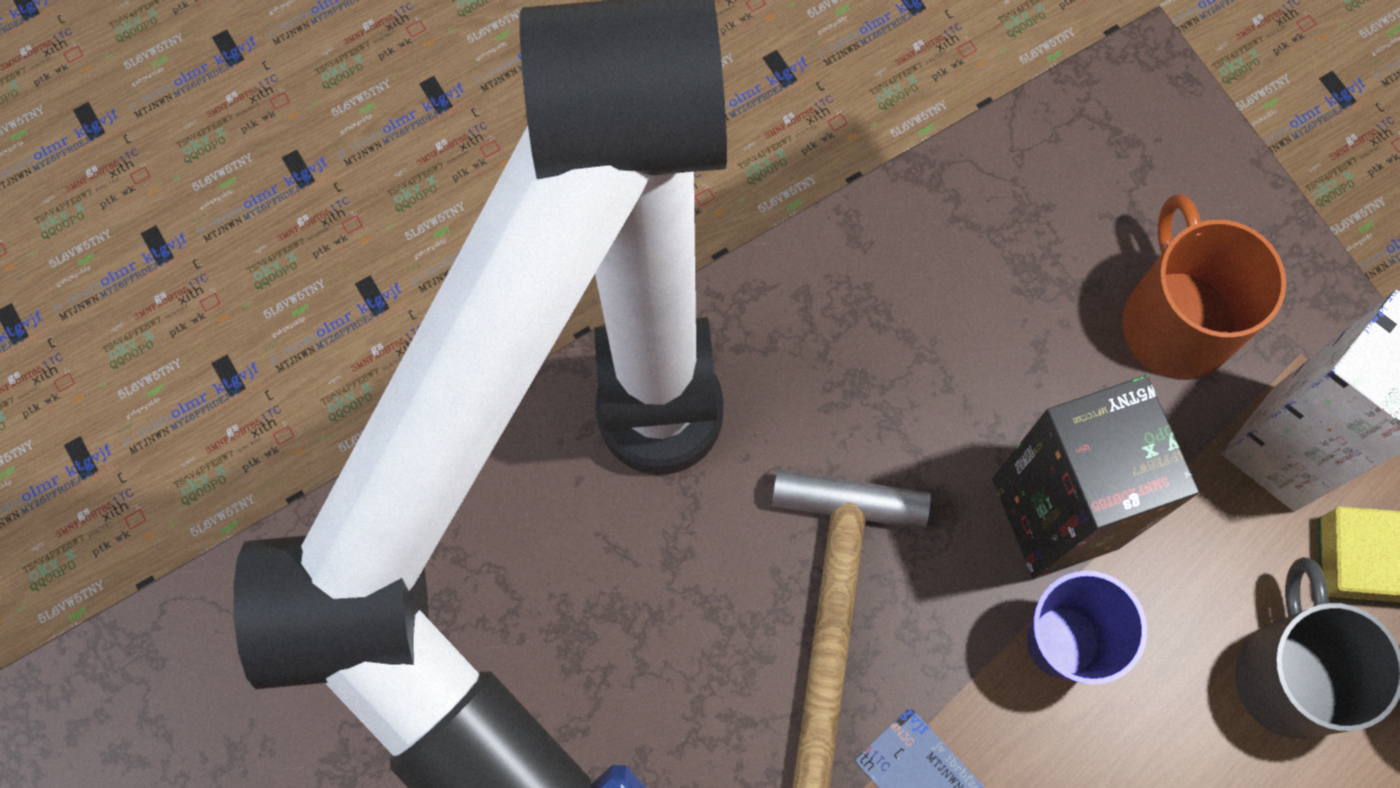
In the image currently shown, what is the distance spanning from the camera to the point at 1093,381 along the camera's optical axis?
117.4 cm

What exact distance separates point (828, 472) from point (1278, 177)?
1.373 ft

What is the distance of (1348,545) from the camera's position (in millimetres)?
1102

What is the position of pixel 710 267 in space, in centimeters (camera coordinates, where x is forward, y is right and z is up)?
(119.9, 0.8, 9.5)

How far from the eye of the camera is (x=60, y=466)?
1.902m

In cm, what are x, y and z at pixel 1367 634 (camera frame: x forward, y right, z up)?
(106.2, 44.5, -16.1)

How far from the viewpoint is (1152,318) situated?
1.118 meters

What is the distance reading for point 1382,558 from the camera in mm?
1099

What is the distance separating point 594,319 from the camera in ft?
6.396

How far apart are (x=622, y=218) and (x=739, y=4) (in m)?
1.483

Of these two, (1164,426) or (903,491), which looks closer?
(1164,426)

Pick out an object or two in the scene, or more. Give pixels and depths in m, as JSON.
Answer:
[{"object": "box", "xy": [1328, 414], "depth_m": 0.997}, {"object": "hammer", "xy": [837, 596], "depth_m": 1.106}]

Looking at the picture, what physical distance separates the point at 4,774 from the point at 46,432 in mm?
895

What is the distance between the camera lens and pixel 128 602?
3.716ft

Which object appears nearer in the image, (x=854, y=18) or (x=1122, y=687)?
(x=1122, y=687)

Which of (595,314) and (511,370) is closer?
(511,370)

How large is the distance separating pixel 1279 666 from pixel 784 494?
346 millimetres

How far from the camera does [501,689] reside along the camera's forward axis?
747 millimetres
